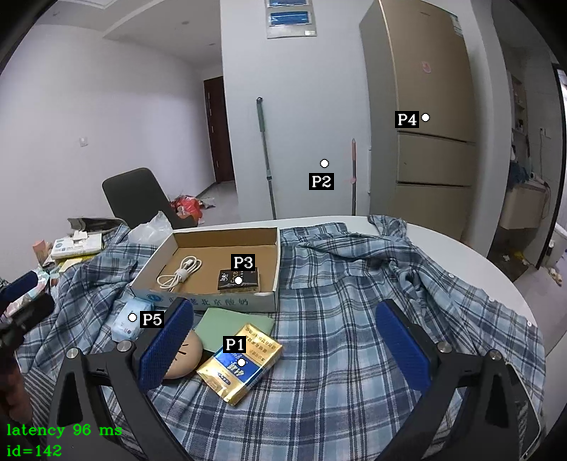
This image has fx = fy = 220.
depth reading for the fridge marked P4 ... 74.7 cm
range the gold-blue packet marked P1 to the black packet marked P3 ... 14.3 cm
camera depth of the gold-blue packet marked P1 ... 19.7 cm
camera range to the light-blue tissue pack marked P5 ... 24.8 cm
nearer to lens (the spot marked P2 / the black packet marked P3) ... the black packet marked P3
